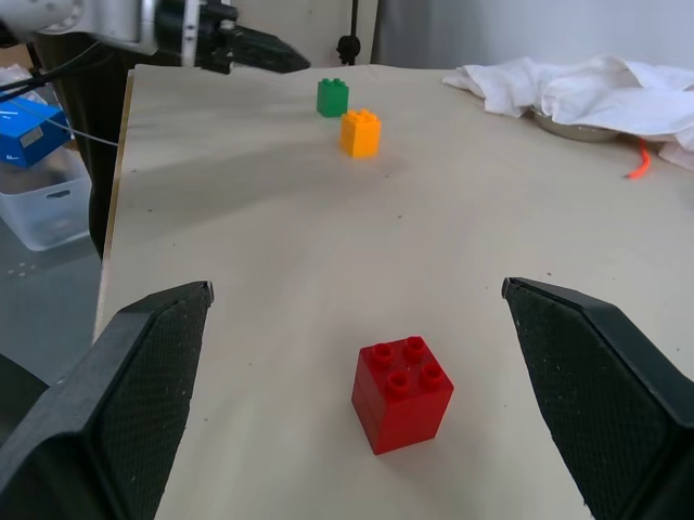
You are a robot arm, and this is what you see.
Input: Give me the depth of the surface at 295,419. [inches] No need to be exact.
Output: Close to 8 inches.
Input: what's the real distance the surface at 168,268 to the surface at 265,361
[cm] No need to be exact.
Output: I get 10 centimeters.
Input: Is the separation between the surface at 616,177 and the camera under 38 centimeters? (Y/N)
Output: N
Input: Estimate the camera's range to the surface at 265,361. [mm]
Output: The camera is 223 millimeters from the surface at 265,361.
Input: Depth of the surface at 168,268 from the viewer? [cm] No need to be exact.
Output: 28 centimeters or so.
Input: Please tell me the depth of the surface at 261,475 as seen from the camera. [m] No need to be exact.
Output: 0.17 meters.
